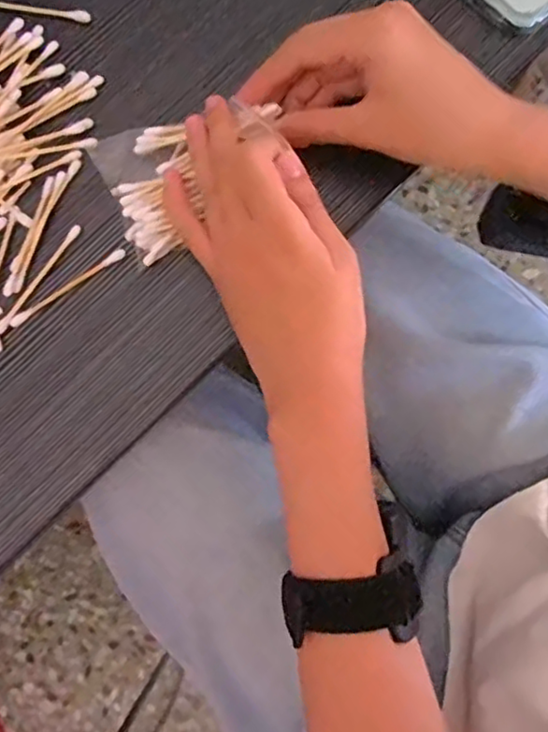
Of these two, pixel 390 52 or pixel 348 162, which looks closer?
pixel 390 52

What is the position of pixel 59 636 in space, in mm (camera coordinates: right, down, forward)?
(-263, 329, 798)

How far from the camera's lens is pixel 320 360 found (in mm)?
292

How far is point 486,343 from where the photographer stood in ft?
1.196

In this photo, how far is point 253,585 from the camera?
351mm

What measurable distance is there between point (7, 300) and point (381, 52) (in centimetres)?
22.5

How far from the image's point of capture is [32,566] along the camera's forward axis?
2.663 ft

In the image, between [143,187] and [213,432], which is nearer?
[143,187]

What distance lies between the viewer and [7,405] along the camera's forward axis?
1.111 feet

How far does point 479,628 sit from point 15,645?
64.3 centimetres

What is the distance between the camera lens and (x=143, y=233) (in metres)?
0.324

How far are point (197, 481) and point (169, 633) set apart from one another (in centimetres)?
10.0

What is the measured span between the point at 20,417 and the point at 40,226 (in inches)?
4.07

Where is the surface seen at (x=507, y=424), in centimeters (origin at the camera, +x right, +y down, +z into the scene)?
(13.8, 3.4, 37.4)

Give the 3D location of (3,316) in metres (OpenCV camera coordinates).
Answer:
(-0.142, -0.026, 0.328)

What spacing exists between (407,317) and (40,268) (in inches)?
8.21

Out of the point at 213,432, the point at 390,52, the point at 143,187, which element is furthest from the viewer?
the point at 213,432

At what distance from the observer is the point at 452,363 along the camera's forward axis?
0.371 m

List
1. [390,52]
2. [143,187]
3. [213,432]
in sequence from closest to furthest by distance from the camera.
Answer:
1. [390,52]
2. [143,187]
3. [213,432]

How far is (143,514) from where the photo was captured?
1.164 feet

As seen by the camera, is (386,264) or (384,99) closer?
(384,99)

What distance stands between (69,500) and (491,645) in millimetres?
242

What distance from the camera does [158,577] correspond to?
0.364 meters
